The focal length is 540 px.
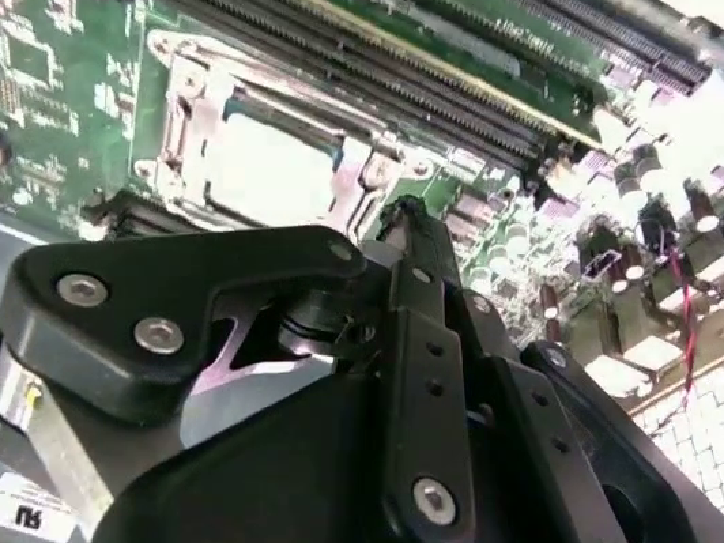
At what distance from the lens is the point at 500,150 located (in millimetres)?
176

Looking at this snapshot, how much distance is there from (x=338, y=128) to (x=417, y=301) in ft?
0.29

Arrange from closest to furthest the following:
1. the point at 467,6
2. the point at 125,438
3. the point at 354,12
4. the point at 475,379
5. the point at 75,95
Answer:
1. the point at 125,438
2. the point at 475,379
3. the point at 354,12
4. the point at 467,6
5. the point at 75,95

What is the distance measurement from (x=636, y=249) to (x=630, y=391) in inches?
2.29

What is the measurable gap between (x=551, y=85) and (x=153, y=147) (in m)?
0.15

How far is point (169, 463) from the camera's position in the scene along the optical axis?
6.4 cm

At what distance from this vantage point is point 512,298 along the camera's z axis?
0.752 feet

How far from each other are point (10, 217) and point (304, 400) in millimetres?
238

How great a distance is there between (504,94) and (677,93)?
2.49 inches

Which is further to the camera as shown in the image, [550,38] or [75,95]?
[75,95]

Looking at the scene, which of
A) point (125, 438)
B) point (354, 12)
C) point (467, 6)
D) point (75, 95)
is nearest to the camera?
point (125, 438)

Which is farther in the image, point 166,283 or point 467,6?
point 467,6

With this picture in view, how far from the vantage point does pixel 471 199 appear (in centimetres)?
19.0

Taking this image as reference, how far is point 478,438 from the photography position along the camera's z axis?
0.09 m

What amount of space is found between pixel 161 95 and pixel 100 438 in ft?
0.50

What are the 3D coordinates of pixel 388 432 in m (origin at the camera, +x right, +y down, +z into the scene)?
(0.004, 0.022, 0.072)

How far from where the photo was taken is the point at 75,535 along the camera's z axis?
0.627 feet

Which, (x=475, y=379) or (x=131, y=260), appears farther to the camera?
(x=475, y=379)

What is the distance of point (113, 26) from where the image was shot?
0.18 metres

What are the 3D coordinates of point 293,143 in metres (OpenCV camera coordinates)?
(-0.024, -0.044, 0.186)

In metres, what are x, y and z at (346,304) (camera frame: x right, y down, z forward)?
(-0.003, 0.007, 0.113)

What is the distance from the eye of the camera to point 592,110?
148 mm

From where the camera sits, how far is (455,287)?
134 millimetres
